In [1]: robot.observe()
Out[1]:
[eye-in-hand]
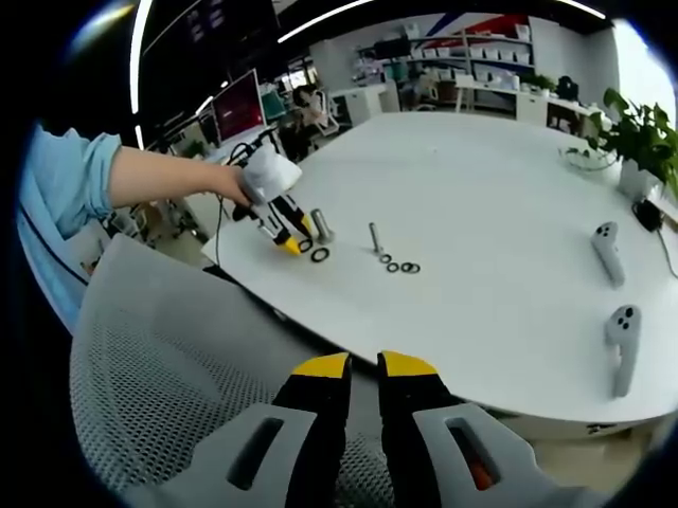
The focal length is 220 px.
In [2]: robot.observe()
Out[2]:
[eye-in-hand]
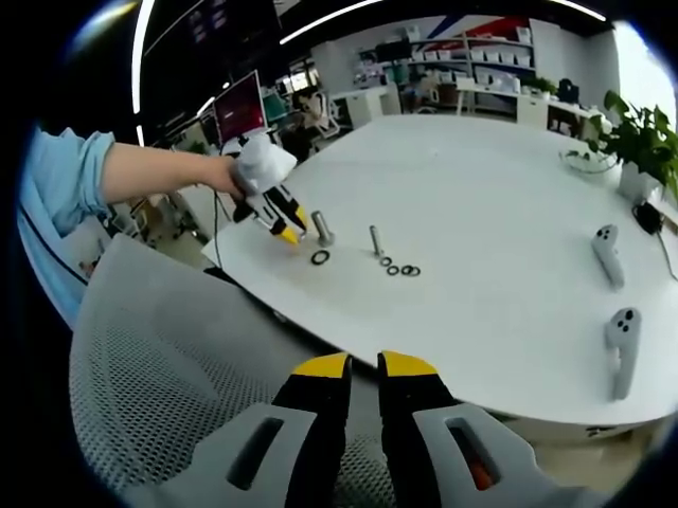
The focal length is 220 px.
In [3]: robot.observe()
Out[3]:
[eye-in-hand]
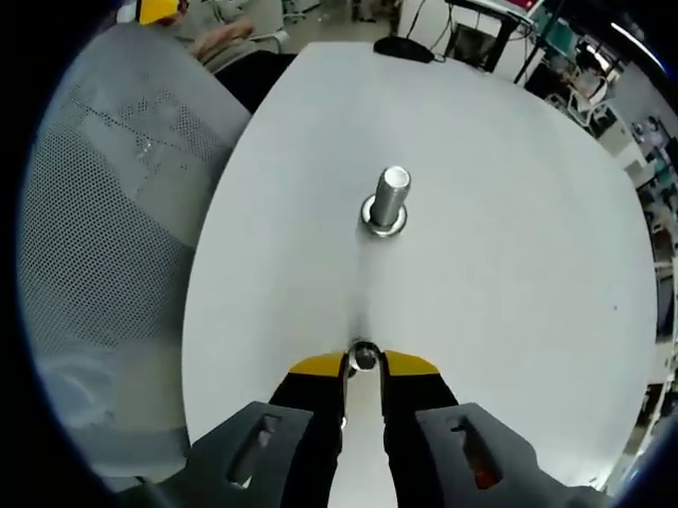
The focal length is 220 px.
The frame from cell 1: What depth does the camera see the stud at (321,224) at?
Looks like 406 millimetres.
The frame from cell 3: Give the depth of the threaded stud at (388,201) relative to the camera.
The depth is 137 millimetres.
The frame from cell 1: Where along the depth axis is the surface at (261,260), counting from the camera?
Close to 436 millimetres.
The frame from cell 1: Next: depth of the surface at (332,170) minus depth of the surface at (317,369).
571 millimetres.
